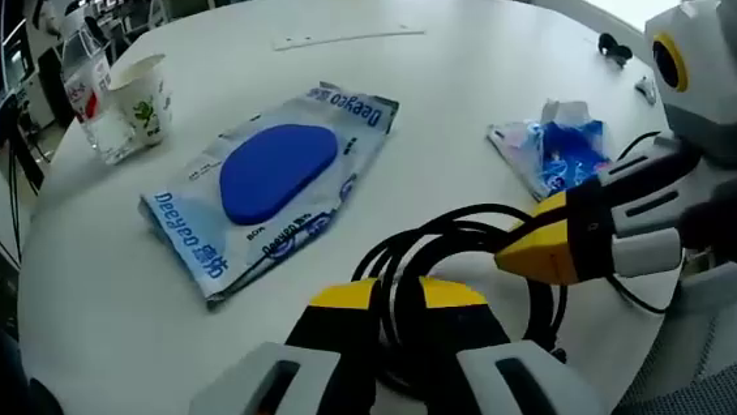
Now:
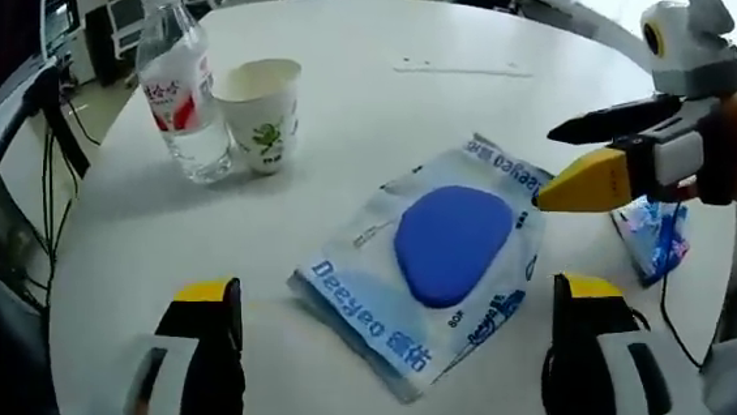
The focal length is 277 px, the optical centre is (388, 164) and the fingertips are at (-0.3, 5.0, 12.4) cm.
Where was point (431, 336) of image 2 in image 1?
[230, 247]
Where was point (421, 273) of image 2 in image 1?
[233, 196]
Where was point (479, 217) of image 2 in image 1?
[301, 147]
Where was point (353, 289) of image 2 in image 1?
[182, 212]
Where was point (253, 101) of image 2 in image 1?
[128, 84]
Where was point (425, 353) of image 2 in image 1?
[224, 262]
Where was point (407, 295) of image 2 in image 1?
[223, 215]
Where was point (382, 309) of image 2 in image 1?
[201, 227]
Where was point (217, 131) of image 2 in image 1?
[113, 116]
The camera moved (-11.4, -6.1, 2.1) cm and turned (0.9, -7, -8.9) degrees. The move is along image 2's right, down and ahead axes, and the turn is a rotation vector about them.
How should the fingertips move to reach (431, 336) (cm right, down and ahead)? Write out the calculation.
Same point in image 1: (230, 247)
Lens distortion: too large to triangulate
Depth ≈ 14.3 cm
Right of the camera ≈ 2.6 cm
Down from the camera ≈ 10.4 cm
Offset = (right, down, depth) − fingertips = (2.6, 10.4, 14.3) − (-0.3, 5.0, 12.4) = (2.9, 5.4, 1.9) cm
Between the fingers? no
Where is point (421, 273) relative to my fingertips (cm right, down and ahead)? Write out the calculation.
Same point in image 1: (233, 196)
Lens distortion: too large to triangulate
Depth ≈ 16.9 cm
Right of the camera ≈ 2.2 cm
Down from the camera ≈ 7.1 cm
Offset = (right, down, depth) − fingertips = (2.2, 7.1, 16.9) − (-0.3, 5.0, 12.4) = (2.5, 2.1, 4.5) cm
Between the fingers? no
